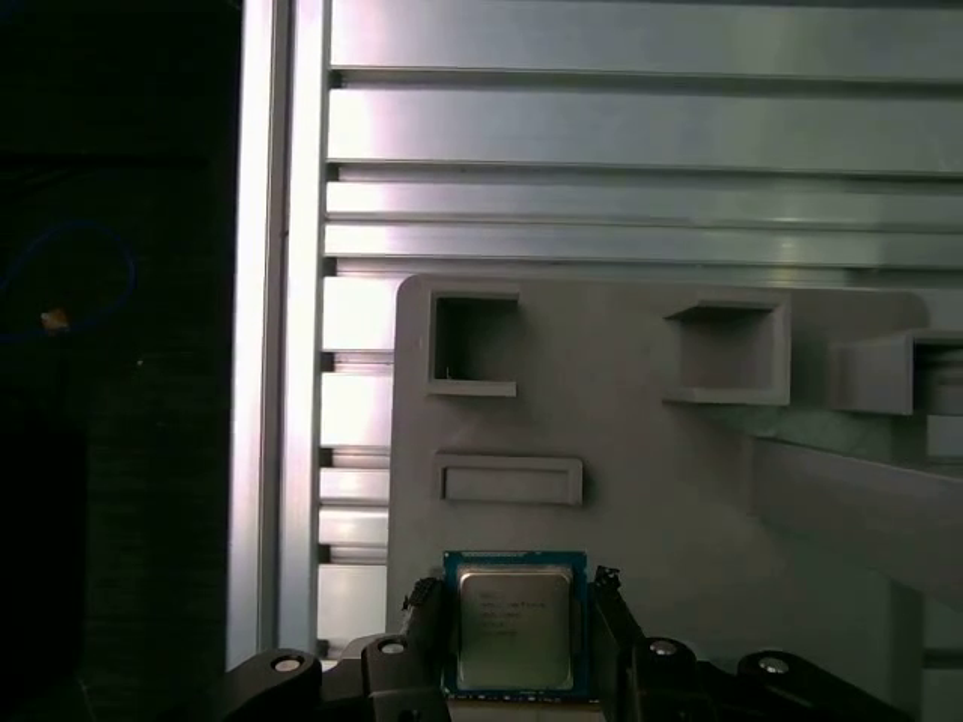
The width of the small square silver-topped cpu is 2.8 cm.
